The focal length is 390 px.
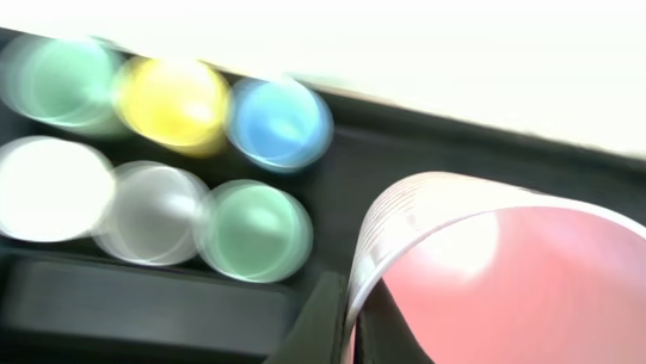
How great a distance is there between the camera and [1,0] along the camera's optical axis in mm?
302

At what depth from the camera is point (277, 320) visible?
37.4 centimetres

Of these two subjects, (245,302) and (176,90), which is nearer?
(176,90)

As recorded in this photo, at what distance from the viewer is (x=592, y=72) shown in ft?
1.095

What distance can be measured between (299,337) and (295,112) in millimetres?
281

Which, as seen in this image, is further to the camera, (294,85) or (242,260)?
(294,85)

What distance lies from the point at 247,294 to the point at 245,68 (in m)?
0.210

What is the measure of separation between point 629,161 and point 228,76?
1.445ft

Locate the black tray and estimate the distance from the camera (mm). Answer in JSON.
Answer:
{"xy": [137, 309], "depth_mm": 355}

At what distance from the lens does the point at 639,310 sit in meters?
0.104

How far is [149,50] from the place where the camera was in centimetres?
33.0

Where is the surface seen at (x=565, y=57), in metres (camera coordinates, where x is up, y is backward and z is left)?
(0.108, -0.329, -0.211)

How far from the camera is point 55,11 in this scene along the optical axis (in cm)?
30.3

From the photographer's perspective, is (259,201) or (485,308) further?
(259,201)

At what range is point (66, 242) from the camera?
0.357 m

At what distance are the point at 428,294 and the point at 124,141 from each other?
12.31 inches

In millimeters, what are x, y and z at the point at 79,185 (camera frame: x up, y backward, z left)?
(-3, -290, 181)

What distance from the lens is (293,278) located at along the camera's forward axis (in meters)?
0.384
